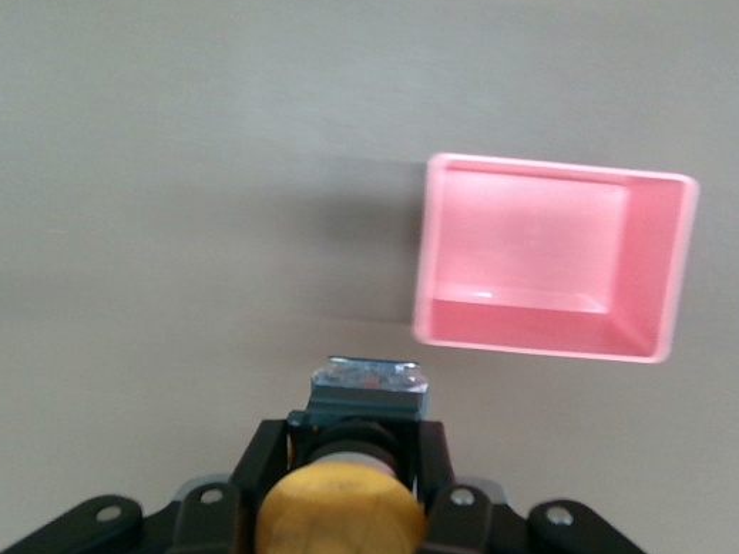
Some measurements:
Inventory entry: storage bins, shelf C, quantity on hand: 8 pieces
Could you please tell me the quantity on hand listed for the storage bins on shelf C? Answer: 8 pieces
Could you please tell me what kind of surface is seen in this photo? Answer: It is a plain, smooth grey surface.
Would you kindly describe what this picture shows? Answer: An empty pink rectangular container sits on a plain grey surface, with a black gripper that has a rounded yellow part at the bottom edge of the view.
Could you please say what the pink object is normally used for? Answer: Holding or storing small items
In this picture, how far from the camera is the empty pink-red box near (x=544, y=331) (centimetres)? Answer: 34.7cm.
